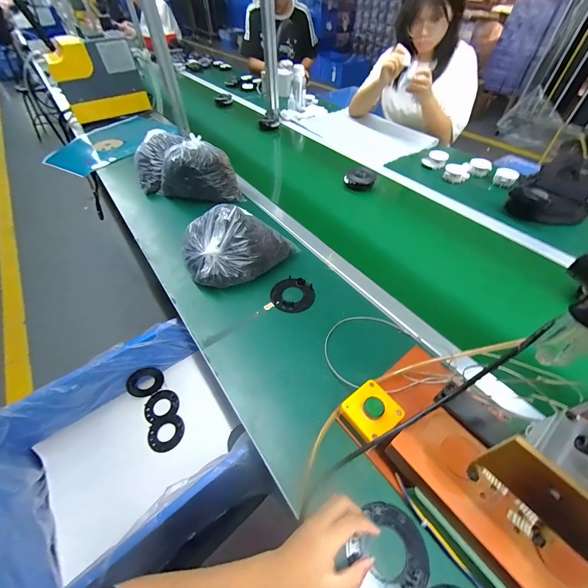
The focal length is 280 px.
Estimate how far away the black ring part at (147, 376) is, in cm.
82.0
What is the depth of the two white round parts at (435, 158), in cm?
97.7
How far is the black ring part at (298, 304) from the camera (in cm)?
62.1
